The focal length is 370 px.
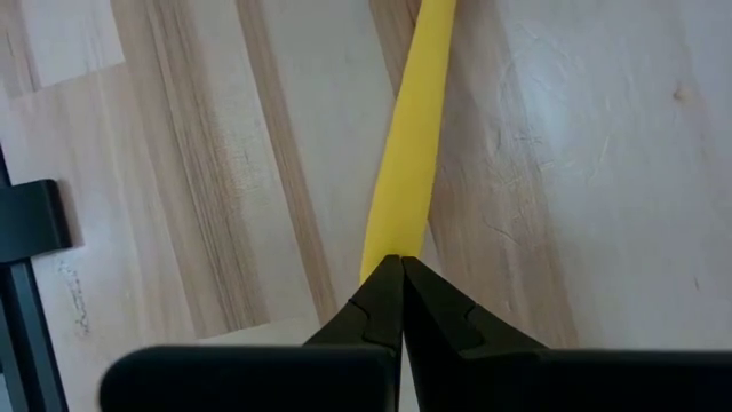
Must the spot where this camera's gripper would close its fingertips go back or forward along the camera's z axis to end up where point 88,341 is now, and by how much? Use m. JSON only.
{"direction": "forward", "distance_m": 0.019}

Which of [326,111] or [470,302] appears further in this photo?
[326,111]

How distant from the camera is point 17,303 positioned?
0.13 metres

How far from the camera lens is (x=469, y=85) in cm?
11.6

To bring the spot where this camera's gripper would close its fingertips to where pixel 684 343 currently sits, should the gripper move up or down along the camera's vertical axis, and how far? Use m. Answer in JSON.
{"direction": "down", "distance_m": 0.023}

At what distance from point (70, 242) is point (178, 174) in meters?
0.05

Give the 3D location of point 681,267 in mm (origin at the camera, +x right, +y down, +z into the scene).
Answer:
(95, 18, 112)

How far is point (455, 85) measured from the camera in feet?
0.38

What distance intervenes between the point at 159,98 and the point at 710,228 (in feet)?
0.58

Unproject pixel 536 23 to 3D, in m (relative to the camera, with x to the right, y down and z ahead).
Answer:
(0.052, -0.057, 0.114)

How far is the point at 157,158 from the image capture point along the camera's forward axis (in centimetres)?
12.5

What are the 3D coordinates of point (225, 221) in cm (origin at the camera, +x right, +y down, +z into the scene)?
(-4.7, 0.5, 12.4)

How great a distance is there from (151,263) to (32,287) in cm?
4.6

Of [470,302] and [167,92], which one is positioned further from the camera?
[167,92]

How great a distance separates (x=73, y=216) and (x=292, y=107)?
0.09 m

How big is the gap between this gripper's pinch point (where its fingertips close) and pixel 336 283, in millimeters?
24

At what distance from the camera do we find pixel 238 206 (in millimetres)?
123

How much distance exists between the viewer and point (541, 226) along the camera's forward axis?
11.5cm

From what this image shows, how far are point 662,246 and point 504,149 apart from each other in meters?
0.06

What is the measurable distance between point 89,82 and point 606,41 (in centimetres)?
16.9

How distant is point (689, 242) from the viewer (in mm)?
111

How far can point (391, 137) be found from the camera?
0.12 meters

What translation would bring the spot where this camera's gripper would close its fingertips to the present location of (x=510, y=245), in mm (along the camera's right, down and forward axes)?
(34, -7, 7)

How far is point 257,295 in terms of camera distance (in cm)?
12.3
